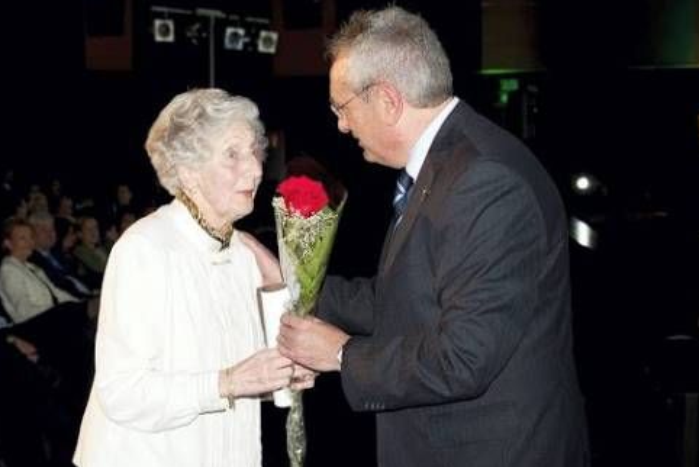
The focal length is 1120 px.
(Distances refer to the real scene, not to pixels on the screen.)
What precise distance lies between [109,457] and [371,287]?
81cm

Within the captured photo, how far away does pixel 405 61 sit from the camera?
2154 mm

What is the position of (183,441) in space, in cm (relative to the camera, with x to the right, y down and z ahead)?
(-33, 41, 218)

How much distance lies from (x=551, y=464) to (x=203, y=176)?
87 centimetres

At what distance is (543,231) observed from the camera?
207 centimetres

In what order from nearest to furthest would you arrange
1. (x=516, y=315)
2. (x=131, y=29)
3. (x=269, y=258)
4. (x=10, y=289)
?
(x=516, y=315), (x=269, y=258), (x=10, y=289), (x=131, y=29)

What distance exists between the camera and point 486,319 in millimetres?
1947

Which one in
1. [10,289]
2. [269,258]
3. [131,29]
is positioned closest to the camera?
[269,258]

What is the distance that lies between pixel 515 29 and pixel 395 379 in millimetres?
14328

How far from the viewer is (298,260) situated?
220 centimetres

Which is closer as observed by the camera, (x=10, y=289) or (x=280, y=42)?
(x=10, y=289)

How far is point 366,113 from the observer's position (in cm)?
221

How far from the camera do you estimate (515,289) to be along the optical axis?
6.56 ft

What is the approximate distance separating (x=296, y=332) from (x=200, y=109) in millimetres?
473

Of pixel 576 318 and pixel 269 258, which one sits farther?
pixel 576 318

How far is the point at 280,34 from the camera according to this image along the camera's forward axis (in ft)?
54.0

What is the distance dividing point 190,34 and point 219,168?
11.9m

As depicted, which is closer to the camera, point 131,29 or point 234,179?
point 234,179

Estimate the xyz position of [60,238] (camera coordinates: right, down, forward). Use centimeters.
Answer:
(-276, 5, 1056)

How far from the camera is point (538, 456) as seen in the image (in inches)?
83.4

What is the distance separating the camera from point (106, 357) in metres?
2.15

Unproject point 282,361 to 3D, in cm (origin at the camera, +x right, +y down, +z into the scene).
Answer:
(-13, 25, 214)

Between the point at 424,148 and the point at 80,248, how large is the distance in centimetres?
729
